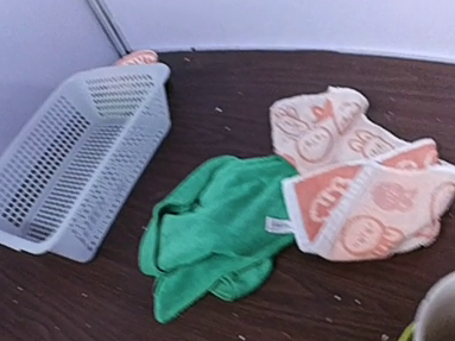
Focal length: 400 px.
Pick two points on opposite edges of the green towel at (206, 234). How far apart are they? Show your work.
True span ≈ 17.7 cm
Opposite edges: (139, 257), (284, 208)
Span in pixels = √((284 - 139)² + (257 - 208)²) = 153 px
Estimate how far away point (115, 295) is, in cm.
49.4
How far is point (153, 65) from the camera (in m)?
0.598
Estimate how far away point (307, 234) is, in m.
0.444
